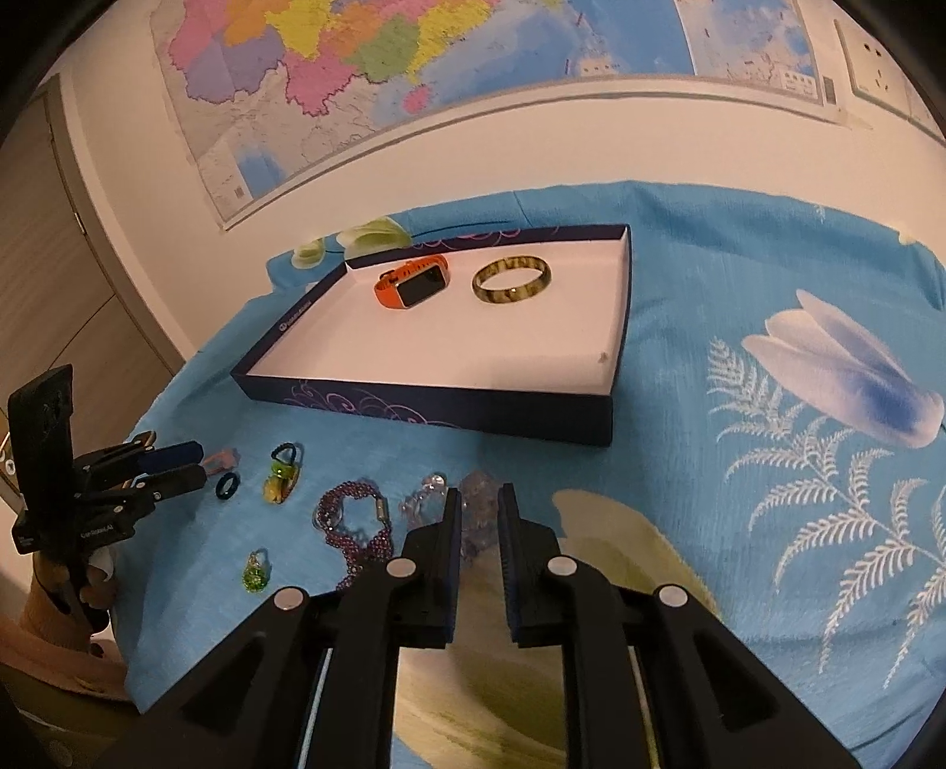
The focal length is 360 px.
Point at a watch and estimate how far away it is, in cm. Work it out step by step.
Pixel: (415, 281)
Edges: (378, 299), (448, 266)
Size in the image = sqrt((448 - 378)**2 + (299 - 266)**2) = 77 px
Physical size ~ 6.5 cm
Distance from the camera = focal length * physical size / size in the image = 360 * 6.5 / 77 = 30.4 cm
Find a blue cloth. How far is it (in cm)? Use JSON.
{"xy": [721, 260], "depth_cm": 21.9}
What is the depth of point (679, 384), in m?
0.163
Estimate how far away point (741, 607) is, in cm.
8.6
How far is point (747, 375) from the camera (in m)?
0.148
